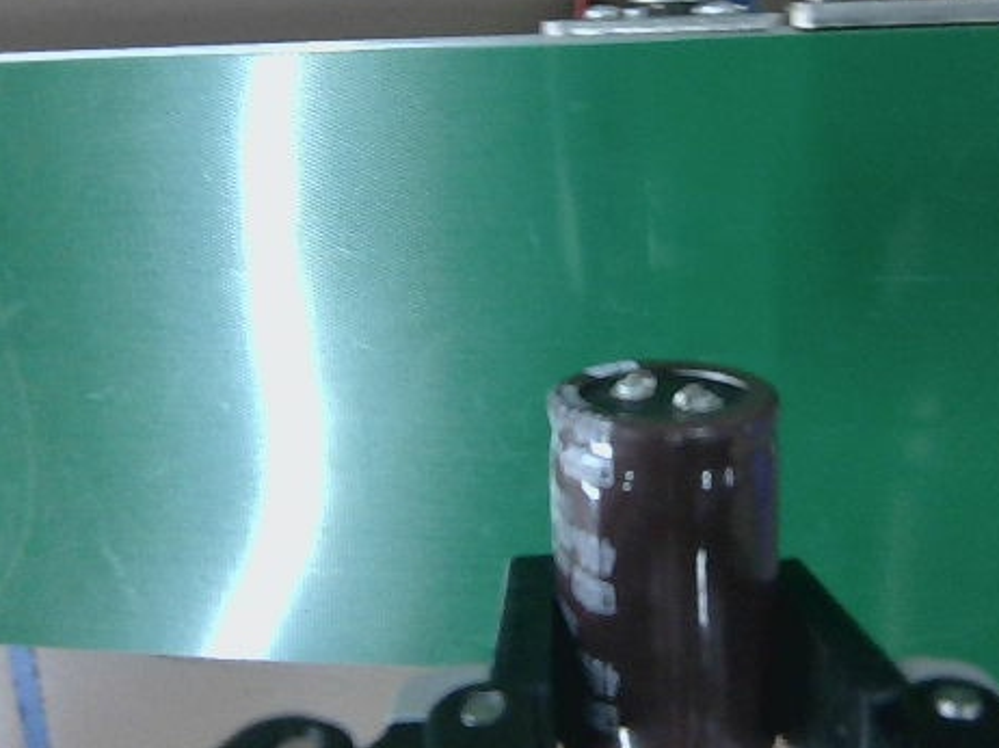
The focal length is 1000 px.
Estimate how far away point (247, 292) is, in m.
0.234
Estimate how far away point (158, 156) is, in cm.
22.9
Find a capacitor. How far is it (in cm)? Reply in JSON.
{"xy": [664, 474], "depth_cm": 12.7}
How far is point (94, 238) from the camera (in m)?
0.236
